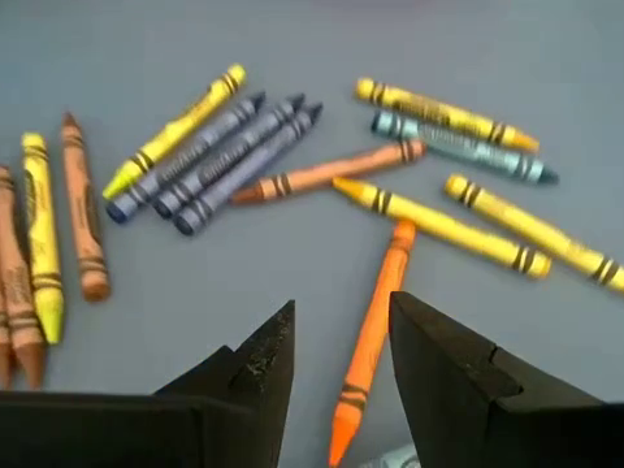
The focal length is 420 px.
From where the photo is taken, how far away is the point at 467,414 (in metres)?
0.07

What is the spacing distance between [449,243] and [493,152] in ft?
0.18

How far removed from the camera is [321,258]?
0.17 m

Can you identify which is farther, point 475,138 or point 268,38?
point 268,38

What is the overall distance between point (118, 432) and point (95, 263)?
0.417ft

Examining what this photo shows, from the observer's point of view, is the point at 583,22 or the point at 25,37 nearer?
the point at 25,37

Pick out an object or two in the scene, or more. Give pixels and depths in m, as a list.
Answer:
- orange thin crayon (373, 332): 0.146 m

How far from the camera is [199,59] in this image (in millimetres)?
216

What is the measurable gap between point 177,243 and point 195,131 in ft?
0.19

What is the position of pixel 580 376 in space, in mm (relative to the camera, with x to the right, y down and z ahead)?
(96, 51, 154)

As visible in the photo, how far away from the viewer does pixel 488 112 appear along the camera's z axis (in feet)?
0.73

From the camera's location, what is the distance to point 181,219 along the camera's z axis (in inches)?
6.29

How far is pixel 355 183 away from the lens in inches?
7.06

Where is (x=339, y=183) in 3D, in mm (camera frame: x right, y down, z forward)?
(12, -21, 181)

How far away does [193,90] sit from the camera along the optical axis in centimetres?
20.5

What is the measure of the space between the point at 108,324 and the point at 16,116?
11.3cm

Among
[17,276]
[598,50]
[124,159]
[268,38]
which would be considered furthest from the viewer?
[598,50]

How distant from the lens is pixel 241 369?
64 mm
